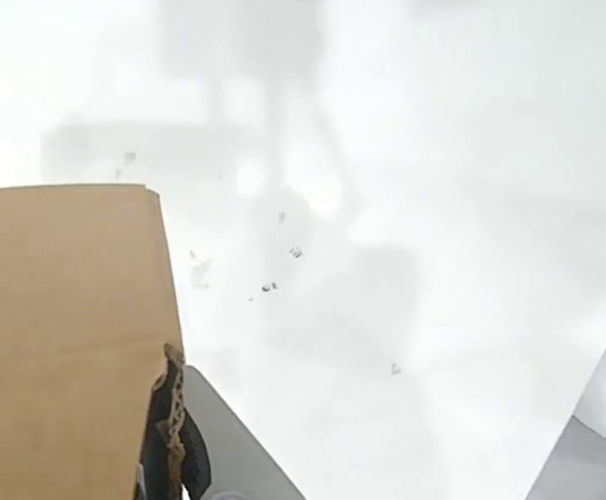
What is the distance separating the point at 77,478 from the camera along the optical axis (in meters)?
0.06

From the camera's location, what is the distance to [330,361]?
277 millimetres

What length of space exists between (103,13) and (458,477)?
0.939 ft

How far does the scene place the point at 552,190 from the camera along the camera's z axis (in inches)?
10.59

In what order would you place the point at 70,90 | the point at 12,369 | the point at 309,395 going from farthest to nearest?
the point at 309,395 → the point at 70,90 → the point at 12,369

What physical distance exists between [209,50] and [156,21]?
27 mm

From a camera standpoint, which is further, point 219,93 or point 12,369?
point 219,93

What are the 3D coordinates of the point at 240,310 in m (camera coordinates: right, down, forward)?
(-0.030, 0.029, 0.271)

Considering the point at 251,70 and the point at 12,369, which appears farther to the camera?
the point at 251,70

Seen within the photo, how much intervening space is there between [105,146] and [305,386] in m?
0.15

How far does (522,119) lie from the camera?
0.27 metres

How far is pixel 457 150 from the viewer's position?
26.5cm

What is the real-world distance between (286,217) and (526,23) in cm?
12.1

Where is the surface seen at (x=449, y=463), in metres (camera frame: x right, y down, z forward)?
(0.079, 0.111, 0.287)

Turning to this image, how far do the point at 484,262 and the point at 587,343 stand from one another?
6.3cm

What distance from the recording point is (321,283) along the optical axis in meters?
0.27

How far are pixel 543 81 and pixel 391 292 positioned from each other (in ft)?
0.34

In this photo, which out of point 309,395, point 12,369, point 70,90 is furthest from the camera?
point 309,395

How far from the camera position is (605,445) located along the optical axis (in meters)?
1.01

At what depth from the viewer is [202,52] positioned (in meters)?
0.26

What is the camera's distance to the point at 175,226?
0.867 feet

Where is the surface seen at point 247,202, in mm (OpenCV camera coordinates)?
(-26, -22, 264)

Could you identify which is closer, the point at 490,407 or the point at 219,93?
the point at 219,93
